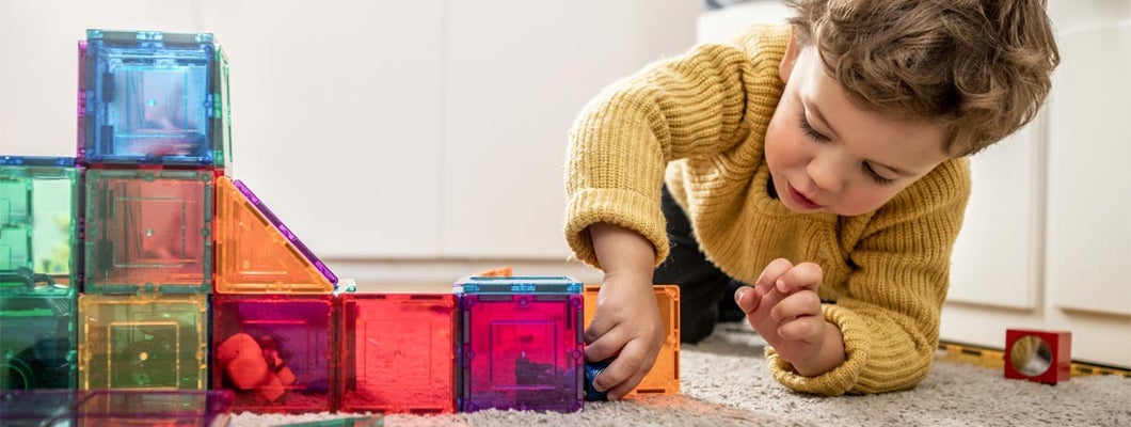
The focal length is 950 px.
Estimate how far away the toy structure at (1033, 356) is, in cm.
94.4
